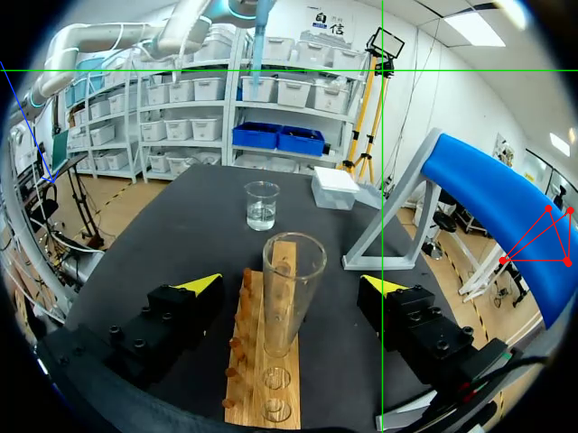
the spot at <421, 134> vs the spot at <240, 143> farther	the spot at <421, 134>
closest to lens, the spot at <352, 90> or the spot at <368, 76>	the spot at <368, 76>
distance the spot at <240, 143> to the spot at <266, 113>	0.65 meters
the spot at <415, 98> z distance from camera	1.78 meters
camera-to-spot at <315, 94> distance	1.39 meters
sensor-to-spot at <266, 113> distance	2.00 meters
